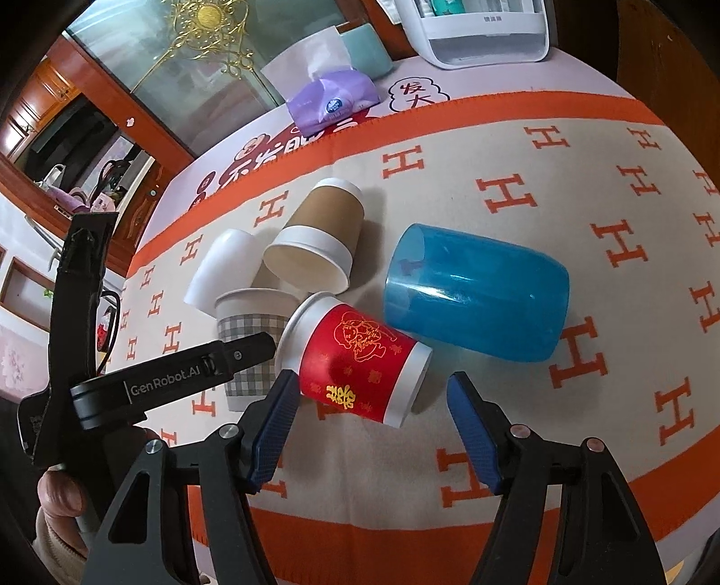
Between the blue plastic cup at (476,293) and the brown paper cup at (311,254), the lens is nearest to the blue plastic cup.
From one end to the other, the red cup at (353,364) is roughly 8 cm.
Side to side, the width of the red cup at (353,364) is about 6 cm.
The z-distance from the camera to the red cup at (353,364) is 15 cm.
